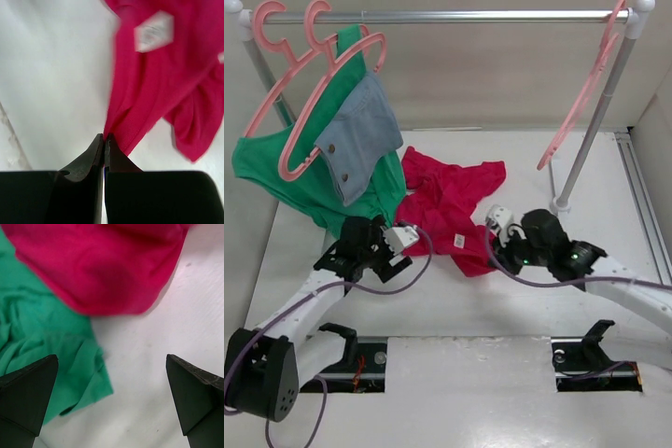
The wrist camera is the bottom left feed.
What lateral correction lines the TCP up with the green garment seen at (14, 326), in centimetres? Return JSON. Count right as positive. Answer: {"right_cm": -11.7}
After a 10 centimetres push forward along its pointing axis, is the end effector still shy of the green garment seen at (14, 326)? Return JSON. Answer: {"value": false}
